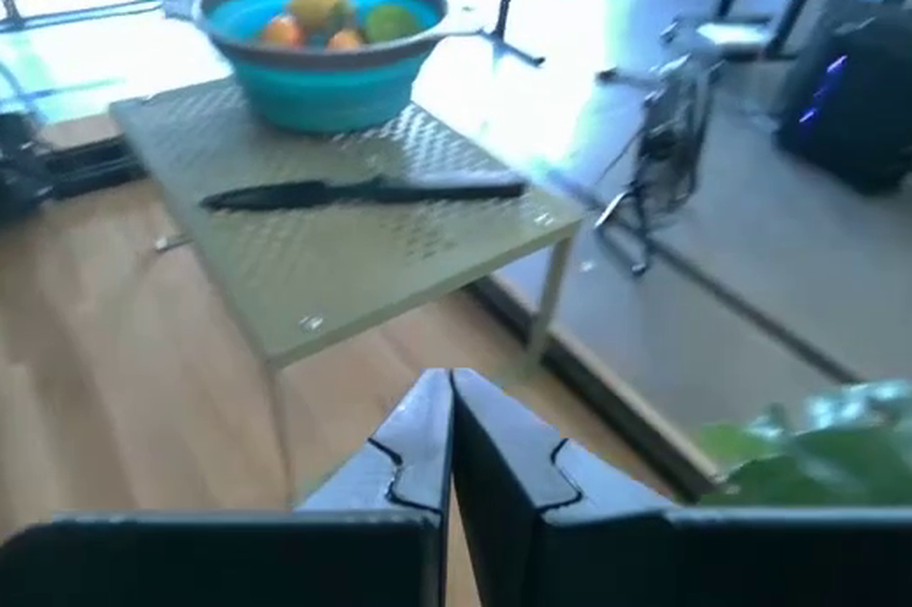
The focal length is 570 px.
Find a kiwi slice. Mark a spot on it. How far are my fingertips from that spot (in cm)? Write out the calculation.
Where the fingertips would meet: pixel (457, 386), depth ≈ 10.9 cm
Kiwi slice: pixel (388, 20), depth ≈ 46.2 cm
Ahead = object depth - fingertip depth = 46.2 - 10.9 = 35.3 cm
Right of the fingertips ≈ -2.2 cm
Down from the fingertips ≈ -23.8 cm
Straight-line distance = √(ahead² + right² + down²) = √(35.3² + (-2.2)² + (-23.8)²) = 42.6 cm
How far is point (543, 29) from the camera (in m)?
3.520
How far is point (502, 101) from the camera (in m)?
2.740
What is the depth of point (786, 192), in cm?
230.6
